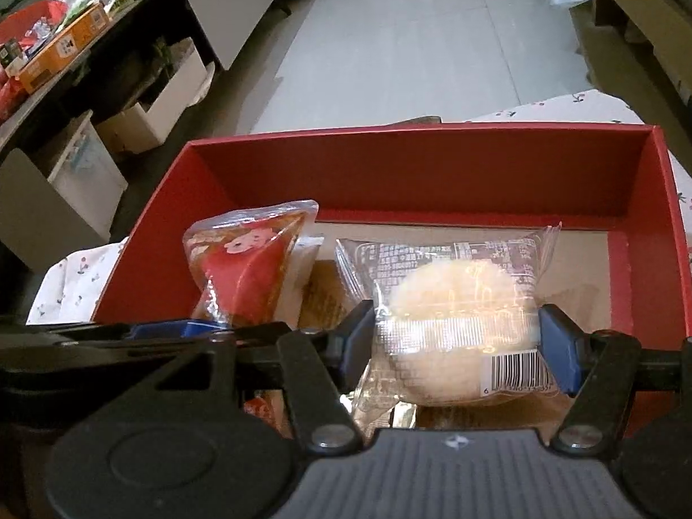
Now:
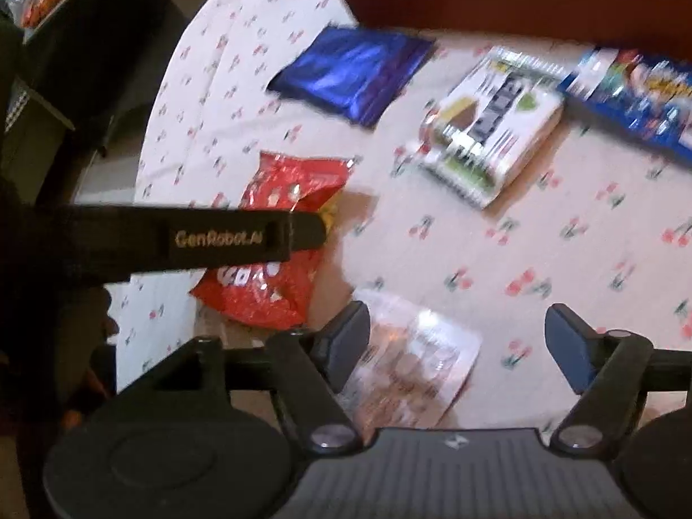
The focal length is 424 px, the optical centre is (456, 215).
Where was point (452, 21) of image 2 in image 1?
hidden
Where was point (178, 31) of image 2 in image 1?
[38, 284]
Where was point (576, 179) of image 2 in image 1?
out of view
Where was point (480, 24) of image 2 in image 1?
hidden
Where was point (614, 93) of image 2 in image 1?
out of view
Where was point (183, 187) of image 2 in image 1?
out of view
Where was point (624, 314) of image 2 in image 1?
out of view
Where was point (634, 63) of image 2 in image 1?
out of view
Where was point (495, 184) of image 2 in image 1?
out of view
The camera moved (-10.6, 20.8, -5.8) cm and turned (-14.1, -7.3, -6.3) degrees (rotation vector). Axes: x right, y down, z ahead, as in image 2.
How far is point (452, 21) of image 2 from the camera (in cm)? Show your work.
Match in image 1: hidden, so can't triangulate
Depth ≈ 26.2 cm
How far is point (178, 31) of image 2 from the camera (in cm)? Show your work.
Match in image 1: (38, 284)
Lens distortion: too large to triangulate
Depth ≈ 47.9 cm
